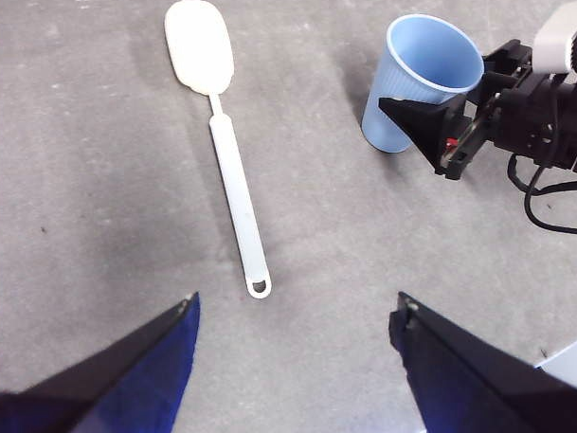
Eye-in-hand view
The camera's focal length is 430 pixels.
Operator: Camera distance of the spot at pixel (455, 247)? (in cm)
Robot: Roughly 41.7cm from the viewpoint.
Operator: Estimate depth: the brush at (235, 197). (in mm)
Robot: 363mm, roughly.
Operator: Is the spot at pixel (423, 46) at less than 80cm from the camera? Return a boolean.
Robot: True
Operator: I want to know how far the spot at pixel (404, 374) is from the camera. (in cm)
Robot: Roughly 8.3cm from the viewpoint.
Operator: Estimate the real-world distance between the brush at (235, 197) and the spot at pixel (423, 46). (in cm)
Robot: The distance is about 22.3cm.
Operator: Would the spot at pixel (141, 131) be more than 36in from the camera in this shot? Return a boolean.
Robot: False
